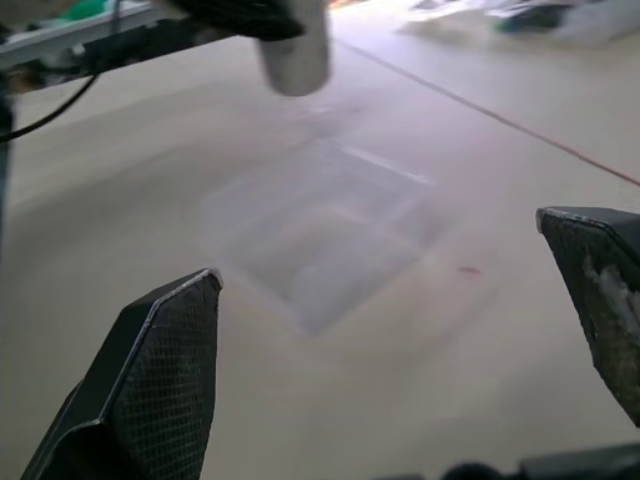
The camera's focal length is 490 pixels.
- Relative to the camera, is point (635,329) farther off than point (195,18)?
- no
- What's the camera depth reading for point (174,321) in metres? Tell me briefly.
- I'd say 0.081 m.
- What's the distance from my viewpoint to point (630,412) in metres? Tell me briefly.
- 0.070 m, roughly.
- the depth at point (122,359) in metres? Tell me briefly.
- The camera is 0.068 m from point (122,359).
